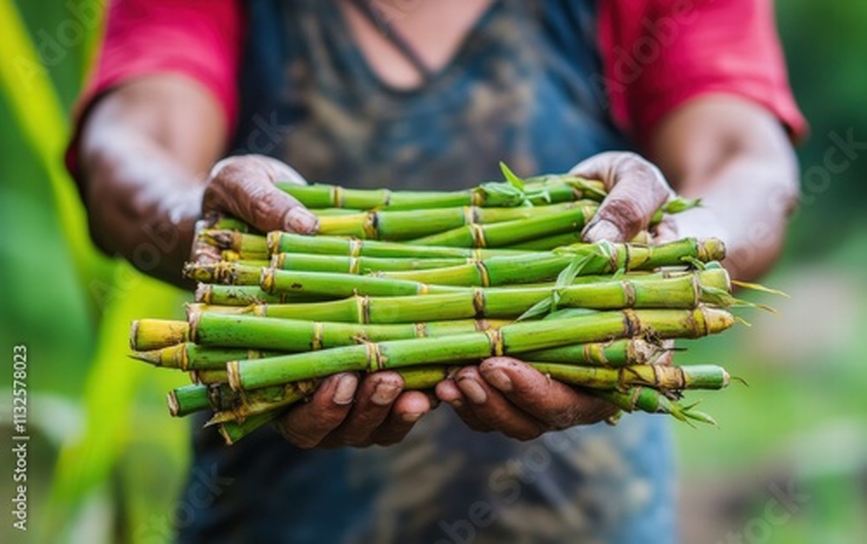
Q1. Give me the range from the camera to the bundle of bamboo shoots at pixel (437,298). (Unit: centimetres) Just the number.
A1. 110.4

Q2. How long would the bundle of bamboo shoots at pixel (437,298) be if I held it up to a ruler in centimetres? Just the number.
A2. 34.0

